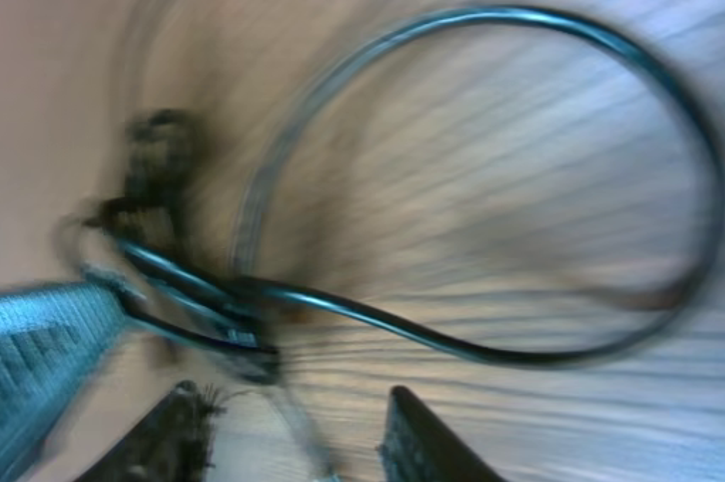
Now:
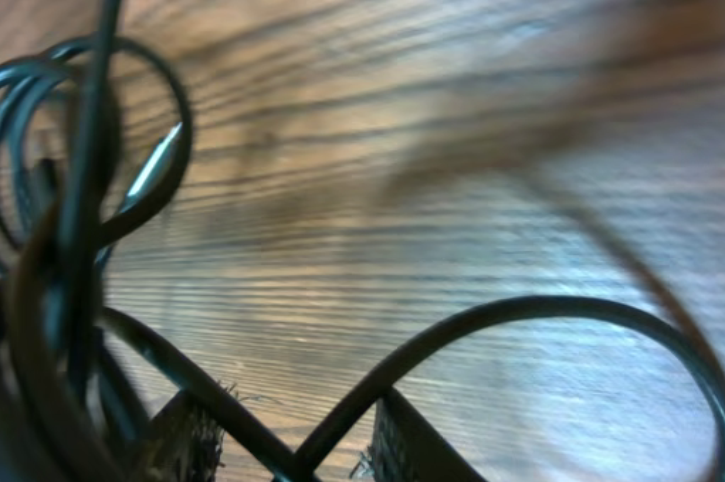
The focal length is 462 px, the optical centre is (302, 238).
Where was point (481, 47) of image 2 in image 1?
[474, 370]
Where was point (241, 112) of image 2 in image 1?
[337, 368]
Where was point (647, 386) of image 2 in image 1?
out of view
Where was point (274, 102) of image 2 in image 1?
[356, 368]
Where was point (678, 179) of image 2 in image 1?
[606, 476]
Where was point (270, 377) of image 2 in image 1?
out of view
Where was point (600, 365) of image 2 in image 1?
out of view
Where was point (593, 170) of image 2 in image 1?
[553, 457]
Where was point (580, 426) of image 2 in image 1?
out of view
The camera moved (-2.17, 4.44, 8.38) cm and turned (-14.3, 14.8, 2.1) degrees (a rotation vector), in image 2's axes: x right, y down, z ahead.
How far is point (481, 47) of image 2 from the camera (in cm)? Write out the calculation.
Match in image 1: (474, 370)
Lens distortion: small
Without the rotation = (474, 370) rotated by (14.3, -14.8, -2.1) degrees = (346, 243)
Shift in y = 243 - 47 = 196 px
Pixels from centre = 243 - 238 = 5 px
Depth = (focal length * move down - pixels from centre * move ahead) / shift = (462 * 4.44 - 5 * 8.38) / 196 = (2051.28 - 41.9) / 196 = 2009.38 / 196 = 10.3 cm
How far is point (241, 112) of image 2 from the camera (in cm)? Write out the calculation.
Match in image 1: (337, 368)
Lens distortion: small
Without the rotation = (337, 368) rotated by (14.3, -14.8, -2.1) degrees = (220, 251)
Shift in y = 251 - 112 = 139 px
Pixels from centre = 251 - 238 = 13 px
Depth = (focal length * move down - pixels from centre * move ahead) / shift = (462 * 4.44 - 13 * 8.38) / 139 = (2051.28 - 108.94) / 139 = 1942.34 / 139 = 14.0 cm
